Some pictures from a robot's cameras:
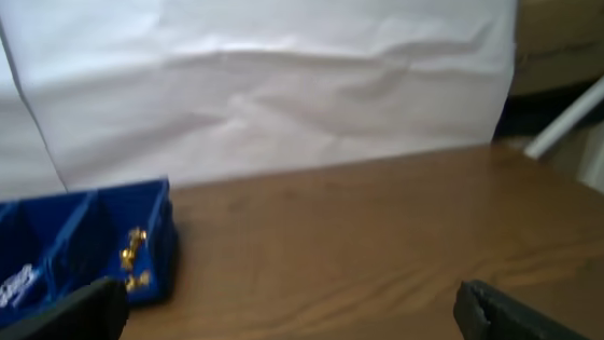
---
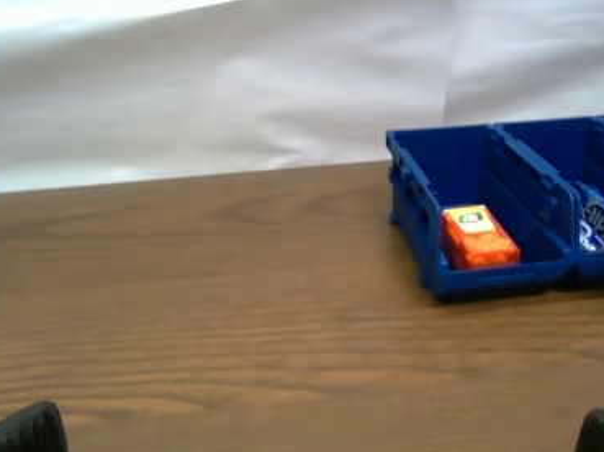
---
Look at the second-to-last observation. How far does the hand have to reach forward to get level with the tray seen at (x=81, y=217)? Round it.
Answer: The axial distance from the jaws to the tray seen at (x=81, y=217) is 0.26 meters.
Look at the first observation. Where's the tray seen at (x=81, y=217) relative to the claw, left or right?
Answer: To grasp the tray seen at (x=81, y=217), the jaws have to slide left.
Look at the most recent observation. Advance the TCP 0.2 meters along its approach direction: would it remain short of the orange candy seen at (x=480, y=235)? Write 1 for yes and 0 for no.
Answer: 1
